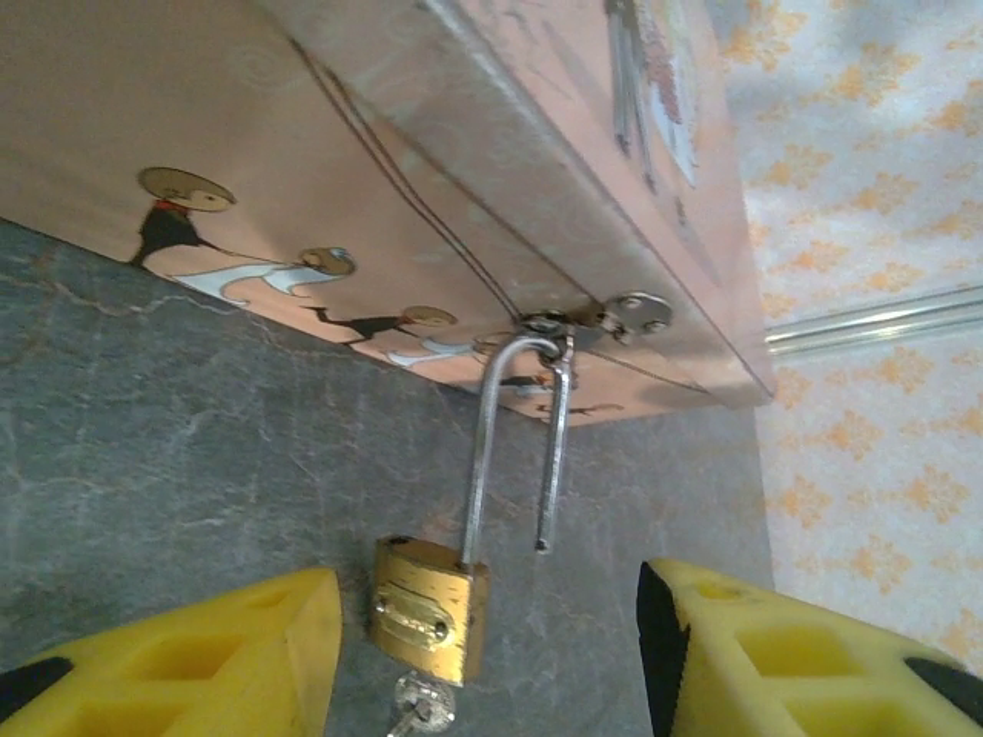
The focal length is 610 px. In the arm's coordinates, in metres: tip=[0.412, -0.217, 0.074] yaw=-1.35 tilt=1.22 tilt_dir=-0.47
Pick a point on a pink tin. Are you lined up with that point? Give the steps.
Pink tin: pixel (461, 169)
Spot straight below the gripper: (242, 595)
Error right in the picture ≈ -0.029 m (as if seen from straight overhead; perspective puts the point's pixel right of the landing spot)
Error up in the picture ≈ 0.056 m
Picture right, in the arm's axes = (cos(yaw), sin(yaw)) = (cos(-1.35), sin(-1.35)) = (0.219, -0.976)
Picture up, in the arm's axes = (-sin(yaw), cos(yaw)) = (0.976, 0.219)
Move = error right × picture right + error up × picture up = -0.029 × (0.219, -0.976) + 0.056 × (0.976, 0.219) = (0.048, 0.041) m
Target = tip + move = (0.412, -0.217) + (0.048, 0.041) = (0.460, -0.176) m
Distance to move = √(0.048² + 0.041²) = 0.063 m
Lined up (within 0.02 m)? 0.063 ≥ 0.02, so no
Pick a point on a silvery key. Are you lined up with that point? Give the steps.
Silvery key: pixel (415, 710)
Spot straight below the gripper: (242, 595)
Error right in the picture ≈ 0.057 m
Error up in the picture ≈ -0.028 m
Picture right, in the arm's axes = (cos(yaw), sin(yaw)) = (cos(-1.35), sin(-1.35)) = (0.219, -0.976)
Picture up, in the arm's axes = (-sin(yaw), cos(yaw)) = (0.976, 0.219)
Move = error right × picture right + error up × picture up = 0.057 × (0.219, -0.976) + (-0.028) × (0.976, 0.219) = (-0.015, -0.062) m
Target = tip + move = (0.412, -0.217) + (-0.015, -0.062) = (0.397, -0.279) m
Distance to move = √((-0.015)² + (-0.062)²) = 0.064 m
Lined up (within 0.02 m)? 0.064 ≥ 0.02, so no
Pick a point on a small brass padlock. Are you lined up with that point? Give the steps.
Small brass padlock: pixel (429, 607)
Spot straight below the gripper: (242, 595)
Error right in the picture ≈ 0.032 m
Error up in the picture ≈ -0.003 m
Picture right, in the arm's axes = (cos(yaw), sin(yaw)) = (cos(-1.35), sin(-1.35)) = (0.219, -0.976)
Picture up, in the arm's axes = (-sin(yaw), cos(yaw)) = (0.976, 0.219)
Move = error right × picture right + error up × picture up = 0.032 × (0.219, -0.976) + (-0.003) × (0.976, 0.219) = (0.004, -0.032) m
Target = tip + move = (0.412, -0.217) + (0.004, -0.032) = (0.416, -0.249) m
Distance to move = √(0.004² + (-0.032)²) = 0.032 m
Lined up (within 0.02 m)? 0.032 ≥ 0.02, so no
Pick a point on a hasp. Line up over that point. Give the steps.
Hasp: pixel (615, 318)
Spot straight below the gripper: (242, 595)
Error right in the picture ≈ 0.031 m
Error up in the picture ≈ 0.056 m
Picture right, in the arm's axes = (cos(yaw), sin(yaw)) = (cos(-1.35), sin(-1.35)) = (0.219, -0.976)
Picture up, in the arm's axes = (-sin(yaw), cos(yaw)) = (0.976, 0.219)
Move = error right × picture right + error up × picture up = 0.031 × (0.219, -0.976) + 0.056 × (0.976, 0.219) = (0.061, -0.018) m
Target = tip + move = (0.412, -0.217) + (0.061, -0.018) = (0.473, -0.235) m
Distance to move = √(0.061² + (-0.018)²) = 0.064 m
Lined up to begin with (within 0.02 m)? 0.064 ≥ 0.02, so no
